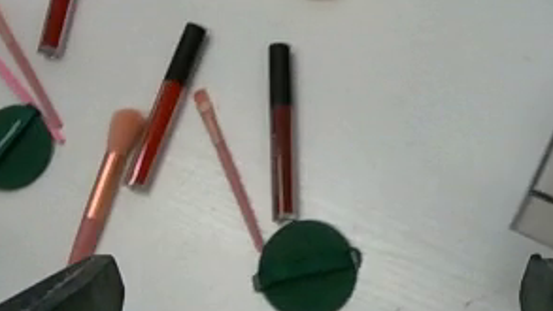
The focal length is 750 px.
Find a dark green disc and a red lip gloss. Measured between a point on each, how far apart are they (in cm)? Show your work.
Dark green disc: pixel (308, 262), depth ≈ 39.2 cm
Red lip gloss: pixel (278, 51), depth ≈ 42.2 cm
Gap in the image plane ≈ 11.7 cm
Depth gap = 42.2 - 39.2 = 3.0 cm
Straight-line distance = √(gap in the image plane² + depth gap²) = √(11.7² + 3.0²) = 12.1 cm
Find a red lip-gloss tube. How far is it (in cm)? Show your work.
Pixel: (185, 55)
Edge pixels: (132, 188), (198, 25)
Size in pixels = √((198 - 132)² + (188 - 25)²) = 176 px
Physical size ≈ 10.2 cm
Distance from the camera = focal length · physical size / size in pixels = 750 · 10.2 / 176 = 43.5 cm
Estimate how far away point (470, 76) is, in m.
0.415
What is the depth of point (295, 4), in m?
0.442
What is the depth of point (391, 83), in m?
0.420
